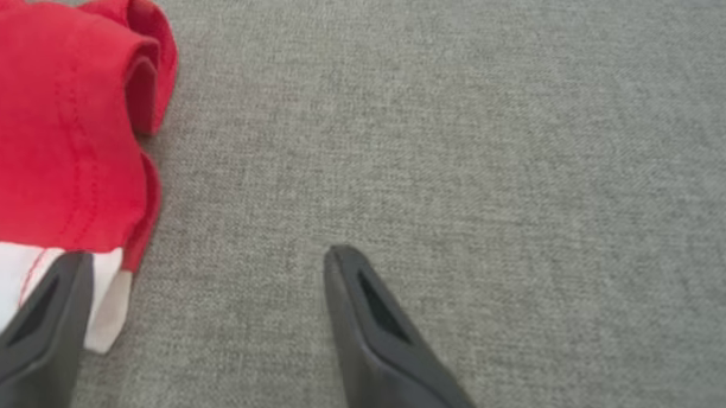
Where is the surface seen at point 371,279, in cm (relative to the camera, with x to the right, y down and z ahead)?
(0.1, 1.2, 9.8)

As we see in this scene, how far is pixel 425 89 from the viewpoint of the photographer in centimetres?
16.9

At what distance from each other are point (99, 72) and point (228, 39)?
0.08m

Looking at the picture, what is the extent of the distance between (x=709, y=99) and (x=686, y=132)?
0.060 feet

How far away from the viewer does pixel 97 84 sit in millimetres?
110

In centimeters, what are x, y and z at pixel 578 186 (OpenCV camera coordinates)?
(4.9, -0.4, 15.0)

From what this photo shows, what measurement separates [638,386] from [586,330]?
0.01m

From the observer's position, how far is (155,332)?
0.368 ft

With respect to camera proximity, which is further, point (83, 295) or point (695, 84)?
point (695, 84)

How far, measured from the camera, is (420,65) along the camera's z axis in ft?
0.58

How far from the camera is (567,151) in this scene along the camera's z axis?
0.16 meters

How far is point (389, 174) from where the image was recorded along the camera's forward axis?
0.15 m

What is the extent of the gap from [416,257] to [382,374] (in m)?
0.05

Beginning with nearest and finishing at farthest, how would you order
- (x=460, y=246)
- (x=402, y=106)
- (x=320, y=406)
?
(x=320, y=406)
(x=460, y=246)
(x=402, y=106)

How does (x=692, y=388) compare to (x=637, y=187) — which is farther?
(x=637, y=187)

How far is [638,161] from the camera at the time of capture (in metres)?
0.16

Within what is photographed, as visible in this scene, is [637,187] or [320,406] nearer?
[320,406]

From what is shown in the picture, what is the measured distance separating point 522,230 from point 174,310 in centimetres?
7.8

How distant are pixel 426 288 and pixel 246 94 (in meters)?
0.07

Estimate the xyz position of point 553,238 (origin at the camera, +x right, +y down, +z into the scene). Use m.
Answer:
(0.040, 0.008, 0.139)

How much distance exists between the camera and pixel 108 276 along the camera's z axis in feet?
0.35

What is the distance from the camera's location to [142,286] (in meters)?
0.12

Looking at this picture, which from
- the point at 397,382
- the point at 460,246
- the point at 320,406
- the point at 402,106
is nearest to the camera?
the point at 397,382
